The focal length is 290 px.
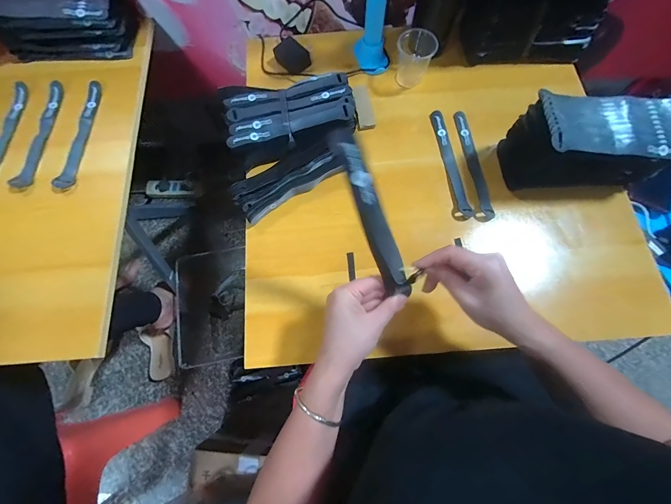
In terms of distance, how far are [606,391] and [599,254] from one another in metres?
0.261

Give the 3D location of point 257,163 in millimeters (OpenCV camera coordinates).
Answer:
(-126, -141, 468)

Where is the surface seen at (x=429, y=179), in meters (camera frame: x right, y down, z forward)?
(0.150, -0.116, 0.467)

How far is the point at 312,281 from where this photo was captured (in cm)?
42.3

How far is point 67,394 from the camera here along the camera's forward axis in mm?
832

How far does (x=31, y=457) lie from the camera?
0.499 meters

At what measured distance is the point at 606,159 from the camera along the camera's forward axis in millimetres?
416

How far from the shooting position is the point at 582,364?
30.2cm

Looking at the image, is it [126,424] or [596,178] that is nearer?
[596,178]

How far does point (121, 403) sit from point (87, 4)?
0.953 meters

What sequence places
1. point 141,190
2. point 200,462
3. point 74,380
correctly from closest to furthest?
point 200,462, point 74,380, point 141,190

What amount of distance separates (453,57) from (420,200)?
1.108ft

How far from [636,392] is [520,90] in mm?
533

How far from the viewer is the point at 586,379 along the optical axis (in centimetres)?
29.9

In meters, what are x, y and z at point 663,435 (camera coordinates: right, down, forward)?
(0.335, 0.187, 0.298)

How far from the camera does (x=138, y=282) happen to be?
96.1 centimetres

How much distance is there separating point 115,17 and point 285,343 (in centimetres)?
64.5

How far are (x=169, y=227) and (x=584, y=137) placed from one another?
3.447 ft

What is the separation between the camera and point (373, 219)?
0.285 m

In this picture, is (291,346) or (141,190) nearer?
(291,346)

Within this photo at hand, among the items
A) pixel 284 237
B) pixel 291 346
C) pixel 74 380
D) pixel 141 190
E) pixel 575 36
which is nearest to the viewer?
pixel 291 346

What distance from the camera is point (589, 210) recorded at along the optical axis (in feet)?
1.600
